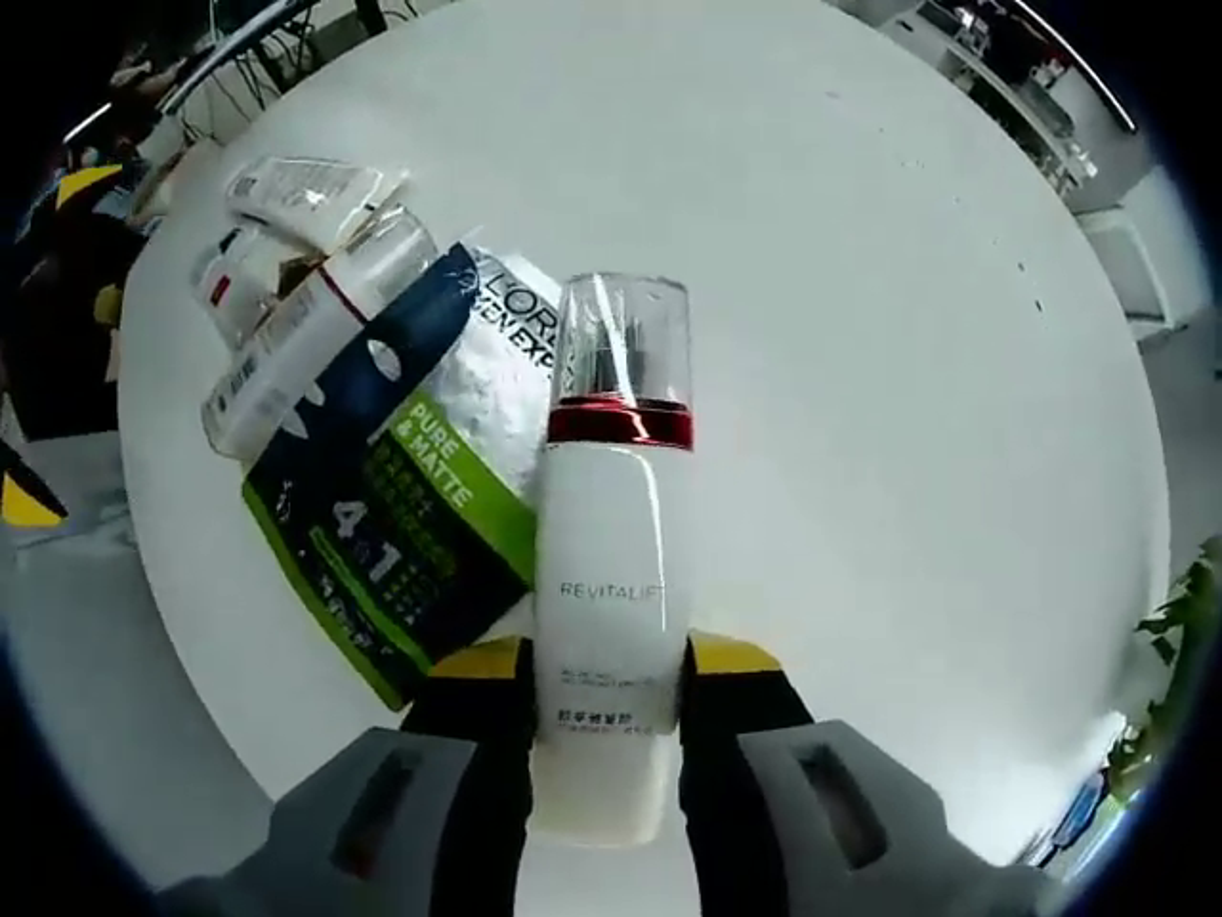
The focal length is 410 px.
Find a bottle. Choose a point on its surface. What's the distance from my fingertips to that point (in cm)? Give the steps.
Where the fingertips would meet: at (638, 625), depth: about 12.8 cm
Bottle: at (613, 564), depth: about 9.0 cm
Ahead = object depth - fingertip depth = 9.0 - 12.8 = -3.8 cm
Right of the fingertips: about -0.9 cm
Down from the fingertips: about -3.2 cm
Distance = sqrt(ahead^2 + right^2 + down^2) = sqrt((-3.8)^2 + (-0.9)^2 + (-3.2)^2) = 5.0 cm
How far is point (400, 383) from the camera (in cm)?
13.1
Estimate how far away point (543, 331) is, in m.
0.135
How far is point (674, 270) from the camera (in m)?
0.142
